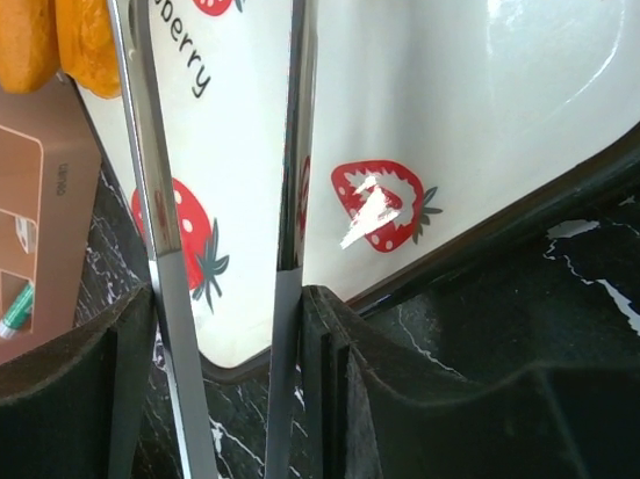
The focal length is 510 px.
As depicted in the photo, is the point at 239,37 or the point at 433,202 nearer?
the point at 433,202

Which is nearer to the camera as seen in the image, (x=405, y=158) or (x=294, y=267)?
(x=294, y=267)

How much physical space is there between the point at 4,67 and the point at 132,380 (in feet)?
0.852

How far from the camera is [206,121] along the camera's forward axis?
23.2 cm

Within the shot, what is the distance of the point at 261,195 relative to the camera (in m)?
0.216

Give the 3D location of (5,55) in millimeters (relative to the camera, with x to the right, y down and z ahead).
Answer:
(-187, -110, 276)

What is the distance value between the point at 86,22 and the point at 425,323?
21.2cm

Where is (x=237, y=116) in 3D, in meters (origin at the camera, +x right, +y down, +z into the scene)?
(-0.036, -0.053, 0.215)

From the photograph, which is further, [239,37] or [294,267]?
[239,37]

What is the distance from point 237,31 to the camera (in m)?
0.202

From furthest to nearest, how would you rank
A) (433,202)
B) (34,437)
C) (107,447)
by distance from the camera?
(433,202) → (107,447) → (34,437)

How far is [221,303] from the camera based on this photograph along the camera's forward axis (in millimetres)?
258

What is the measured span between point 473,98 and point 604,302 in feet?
0.201

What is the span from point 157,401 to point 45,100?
0.235 metres

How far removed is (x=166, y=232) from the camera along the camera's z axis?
0.130m

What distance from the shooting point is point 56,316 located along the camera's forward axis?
462 millimetres

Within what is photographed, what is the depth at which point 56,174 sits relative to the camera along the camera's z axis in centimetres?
32.6

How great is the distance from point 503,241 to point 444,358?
54mm

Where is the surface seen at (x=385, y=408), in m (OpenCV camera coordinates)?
(0.008, 0.022, 0.067)

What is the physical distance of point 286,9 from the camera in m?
0.180

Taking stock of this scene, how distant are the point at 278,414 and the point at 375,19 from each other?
12.1cm

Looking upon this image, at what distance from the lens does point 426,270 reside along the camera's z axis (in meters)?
0.156

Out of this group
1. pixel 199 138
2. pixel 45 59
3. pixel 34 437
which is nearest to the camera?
pixel 34 437
